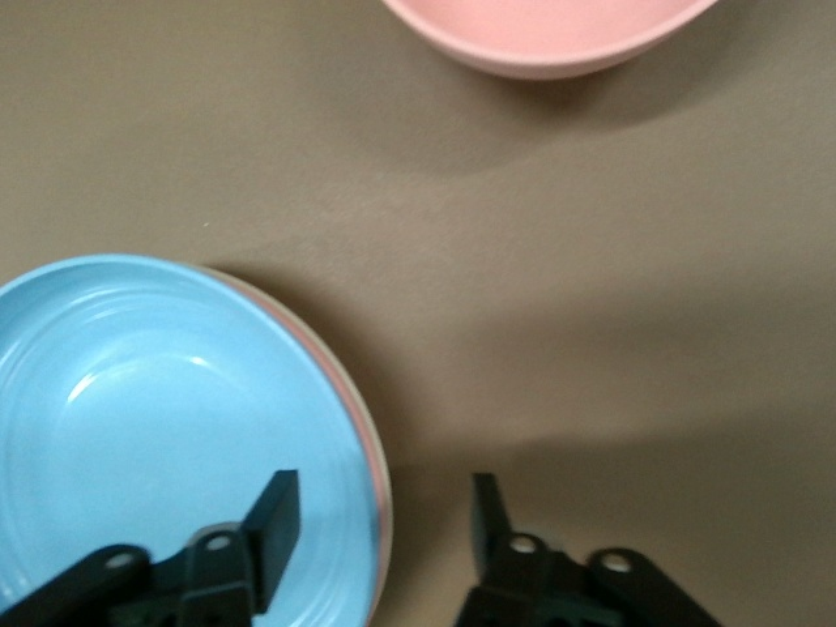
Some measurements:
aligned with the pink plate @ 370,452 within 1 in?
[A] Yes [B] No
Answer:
A
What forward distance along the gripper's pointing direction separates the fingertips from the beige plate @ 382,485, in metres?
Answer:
0.022 m.
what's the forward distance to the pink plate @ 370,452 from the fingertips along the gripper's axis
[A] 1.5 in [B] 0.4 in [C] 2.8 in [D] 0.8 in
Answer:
D
